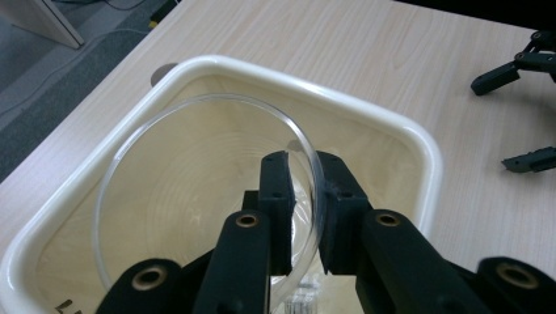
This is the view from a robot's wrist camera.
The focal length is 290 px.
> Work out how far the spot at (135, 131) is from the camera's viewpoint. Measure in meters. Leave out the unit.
0.152
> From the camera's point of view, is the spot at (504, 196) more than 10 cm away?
Yes.
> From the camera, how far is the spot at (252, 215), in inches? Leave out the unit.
2.9
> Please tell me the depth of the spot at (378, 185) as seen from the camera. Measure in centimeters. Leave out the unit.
19.3
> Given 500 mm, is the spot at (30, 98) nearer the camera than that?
No.
